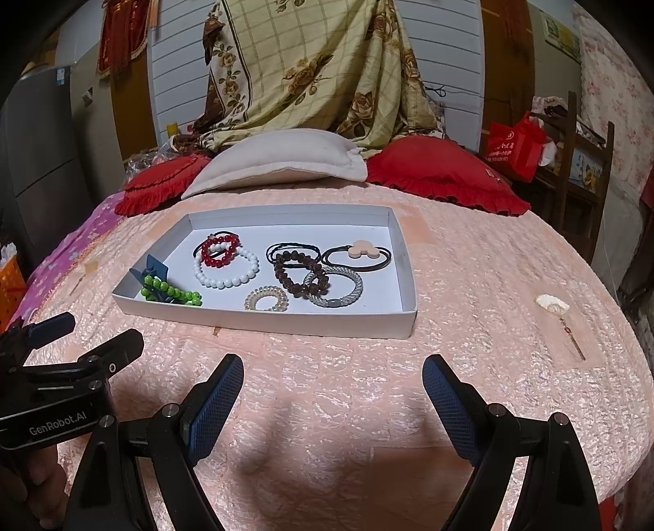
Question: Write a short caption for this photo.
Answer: Robot gripper facing accessories on a bed

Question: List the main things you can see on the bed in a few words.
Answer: Cushions, shallow box, hair ties, bracelets

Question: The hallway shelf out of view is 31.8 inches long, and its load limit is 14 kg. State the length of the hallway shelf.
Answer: 31.8 inches

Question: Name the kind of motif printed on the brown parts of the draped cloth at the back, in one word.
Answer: Floral

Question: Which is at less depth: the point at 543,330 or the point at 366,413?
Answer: The point at 366,413

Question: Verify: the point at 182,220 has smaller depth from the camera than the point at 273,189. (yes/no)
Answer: Yes

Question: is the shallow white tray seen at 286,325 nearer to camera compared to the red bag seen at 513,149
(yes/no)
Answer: Yes

